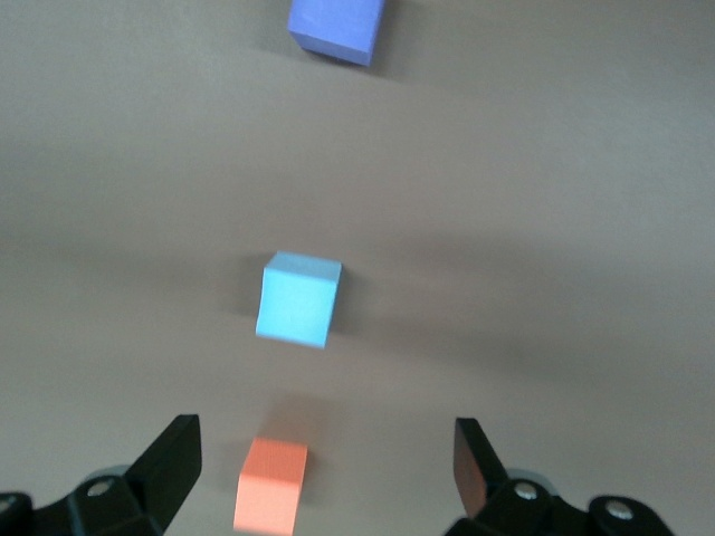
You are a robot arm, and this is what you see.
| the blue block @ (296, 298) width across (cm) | 6.2 |
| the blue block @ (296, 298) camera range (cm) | 35.9 |
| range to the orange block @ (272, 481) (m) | 0.420 |
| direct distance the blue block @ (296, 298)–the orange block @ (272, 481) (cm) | 19.6 |
